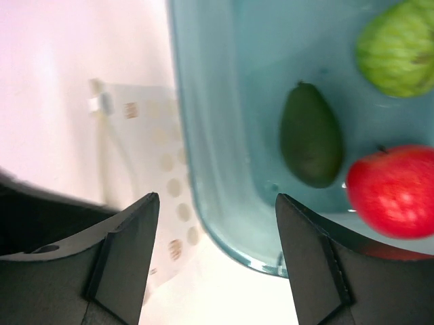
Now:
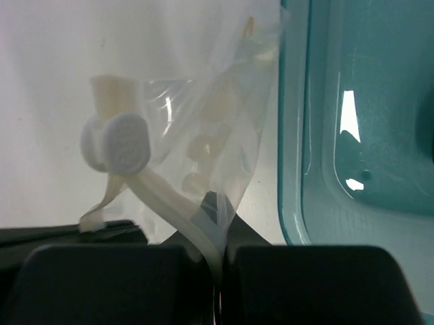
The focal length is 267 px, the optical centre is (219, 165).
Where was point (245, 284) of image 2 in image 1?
on the gripper
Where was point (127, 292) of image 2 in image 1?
on the gripper
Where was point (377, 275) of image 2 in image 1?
on the gripper
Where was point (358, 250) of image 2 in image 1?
on the gripper
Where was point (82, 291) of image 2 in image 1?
on the gripper
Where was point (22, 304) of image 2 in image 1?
on the gripper
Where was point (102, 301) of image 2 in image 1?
on the gripper
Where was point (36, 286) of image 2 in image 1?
on the gripper
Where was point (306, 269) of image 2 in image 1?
on the gripper
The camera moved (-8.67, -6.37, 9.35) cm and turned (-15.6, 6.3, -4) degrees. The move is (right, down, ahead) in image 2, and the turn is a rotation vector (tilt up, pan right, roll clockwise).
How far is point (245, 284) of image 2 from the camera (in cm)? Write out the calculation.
Same point in image 1: it moves with the camera, so can't triangulate
Depth ≈ 3.5 cm
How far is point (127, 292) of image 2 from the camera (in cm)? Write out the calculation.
Same point in image 1: it moves with the camera, so can't triangulate
Depth ≈ 3.1 cm
